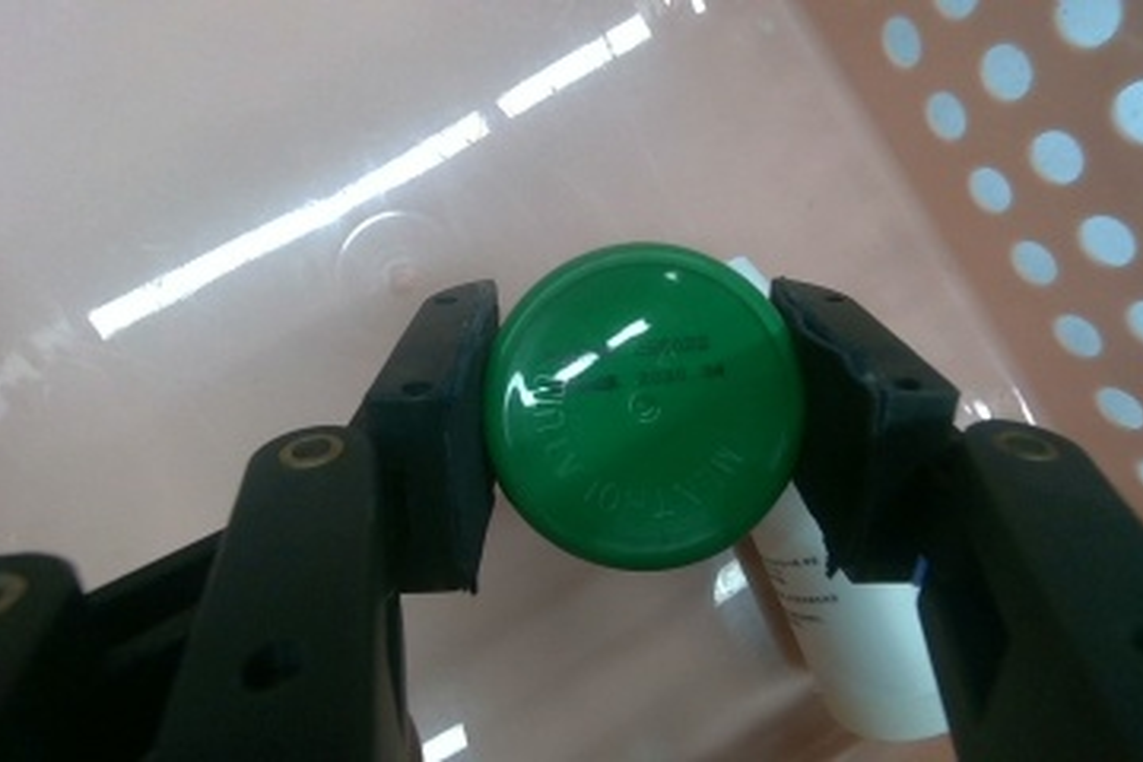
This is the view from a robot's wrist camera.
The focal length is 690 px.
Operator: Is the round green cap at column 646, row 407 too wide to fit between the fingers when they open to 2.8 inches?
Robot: nope
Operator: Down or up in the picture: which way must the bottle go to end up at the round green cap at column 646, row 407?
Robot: up
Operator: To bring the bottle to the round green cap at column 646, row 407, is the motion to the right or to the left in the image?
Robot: left
